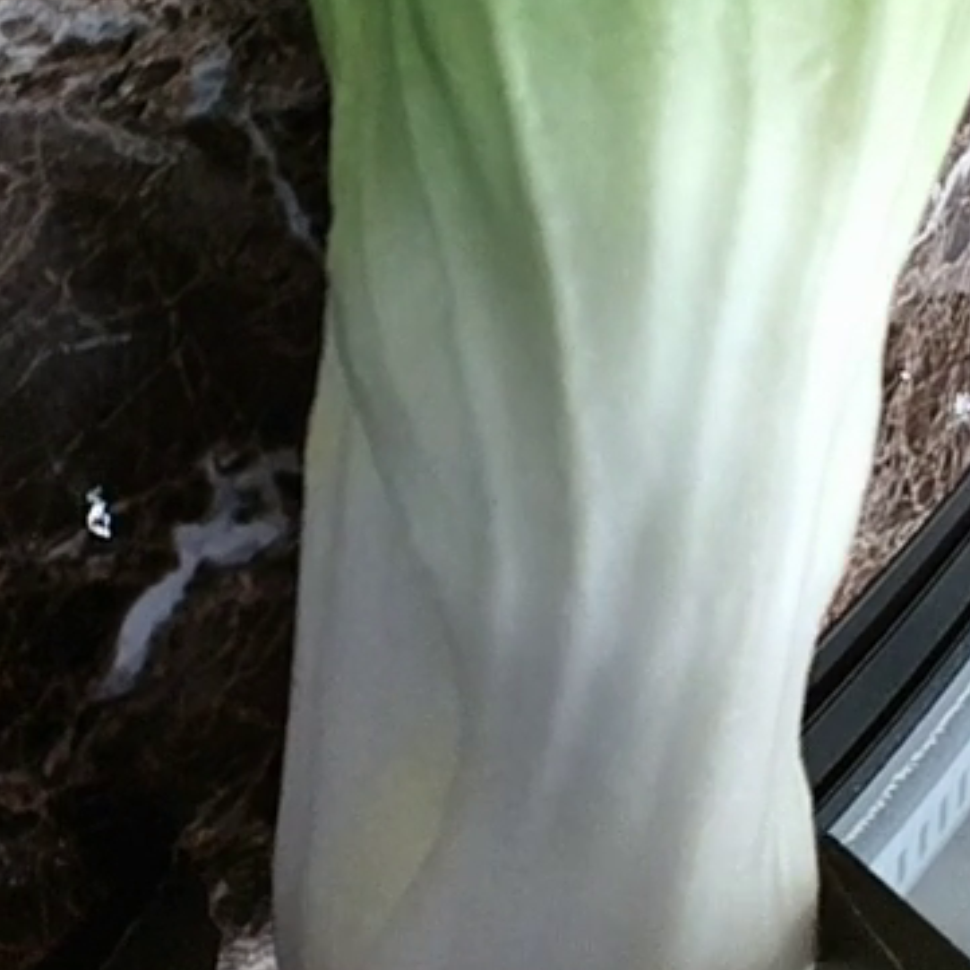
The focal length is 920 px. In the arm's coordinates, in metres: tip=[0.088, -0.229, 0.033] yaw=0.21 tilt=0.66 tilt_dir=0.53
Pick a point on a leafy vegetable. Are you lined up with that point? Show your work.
Leafy vegetable: at (656, 14)
Going straight down, the gripper lands at: (390, 798)
Gap right in the image ≈ -0.012 m, ignoring height (the point only appears right of the landing spot because of the viewpoint)
Gap up in the image ≈ 0.082 m
Image right, in the arm's axes = (cos(yaw), sin(yaw)) = (cos(0.21), sin(0.21)) = (0.978, 0.208)
Image up, in the arm's axes = (-sin(yaw), cos(yaw)) = (-0.208, 0.978)
Move = gap right × image right + gap up × image up = -0.012 × (0.978, 0.208) + 0.082 × (-0.208, 0.978) = (-0.029, 0.078) m
Goal = tip + move = (0.088, -0.229) + (-0.029, 0.078) = (0.059, -0.151) m
Distance to move = √((-0.029)² + 0.078²) = 0.083 m
Lined up (within 0.02 m)? 0.083 ≥ 0.02, so no
